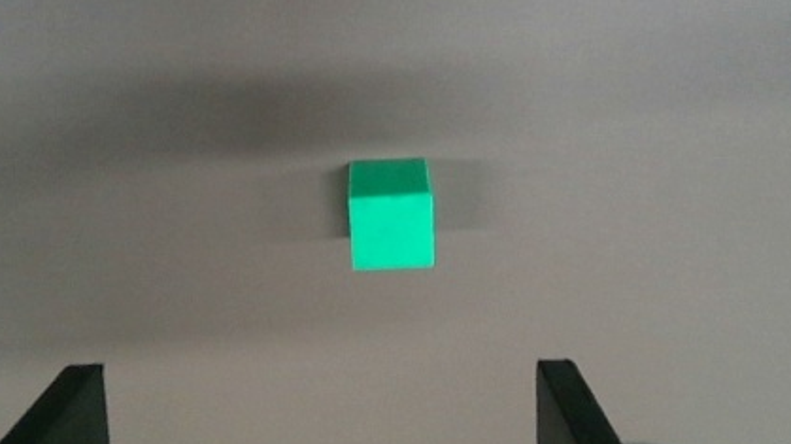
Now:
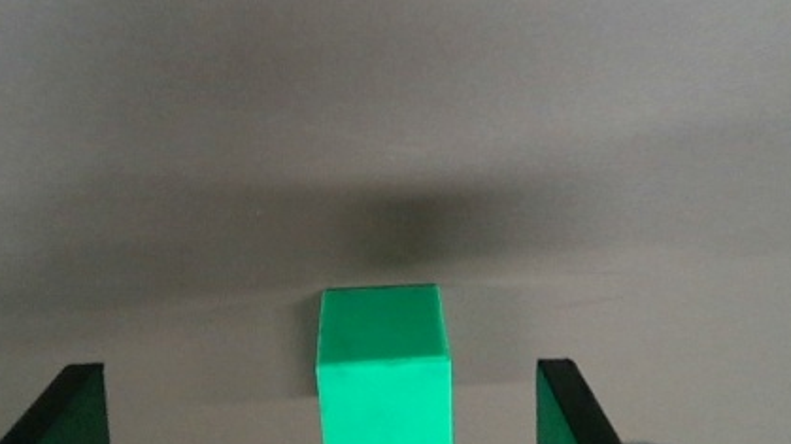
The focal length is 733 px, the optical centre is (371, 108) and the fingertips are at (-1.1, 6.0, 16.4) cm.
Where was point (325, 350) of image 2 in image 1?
[353, 192]
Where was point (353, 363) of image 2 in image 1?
[371, 197]
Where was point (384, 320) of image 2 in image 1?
[390, 177]
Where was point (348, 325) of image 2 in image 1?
[365, 176]
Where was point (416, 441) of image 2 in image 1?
[410, 252]
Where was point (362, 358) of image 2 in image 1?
[377, 194]
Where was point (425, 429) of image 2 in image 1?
[417, 244]
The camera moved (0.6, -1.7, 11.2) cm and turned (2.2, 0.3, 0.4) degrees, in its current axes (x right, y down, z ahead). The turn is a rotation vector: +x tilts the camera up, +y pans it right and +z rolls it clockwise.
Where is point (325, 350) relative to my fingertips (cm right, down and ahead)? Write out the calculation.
Match in image 1: (353, 192)
Lens distortion: small
Without the rotation = (353, 192) rotated by (-2.2, -0.3, -0.4) degrees = (350, 221)
Parallax in y = 221 − 350 = -129 px
Pixels from centre = 221 − 108 = 113 px
Depth = (focal length × move down − pixels from centre × move ahead) / parallax = (733 × (-1.7) − 113 × 11.2) / (-129) = (-1246.1 − 1265.6) / (-129) = -2511.7 / (-129) = 19.5 cm
Right of the camera = (x − centre x) × depth / focal length = (325 − 371) × 19.5 / 733 = -1.2 cm
Down from the camera = (y − centre y) × depth / focal length = (350 − 108) × 19.5 / 733 = 6.4 cm
From the fingertips = (right, down, depth) − fingertips = (-1.2, 6.4, 19.5) − (-1.1, 6.0, 16.4) = (-0.1, 0.4, 3.1) cm
Between the fingers? no
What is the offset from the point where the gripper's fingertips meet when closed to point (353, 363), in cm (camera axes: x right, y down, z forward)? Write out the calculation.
Match in image 1: (371, 197)
Lens distortion: small
Without the rotation = (371, 197) rotated by (-2.2, -0.3, -0.4) degrees = (368, 226)
Parallax in y = 226 − 363 = -137 px
Pixels from centre = 226 − 108 = 118 px
Depth = (focal length × move down − pixels from centre × move ahead) / parallax = (733 × (-1.7) − 118 × 11.2) / (-137) = (-1246.1 − 1321.6) / (-137) = -2567.7 / (-137) = 18.7 cm
Right of the camera = (x − centre x) × depth / focal length = (353 − 371) × 18.7 / 733 = -0.5 cm
Down from the camera = (y − centre y) × depth / focal length = (363 − 108) × 18.7 / 733 = 6.5 cm
From the fingertips = (right, down, depth) − fingertips = (-0.5, 6.5, 18.7) − (-1.1, 6.0, 16.4) = (0.6, 0.5, 2.3) cm
Between the fingers? no
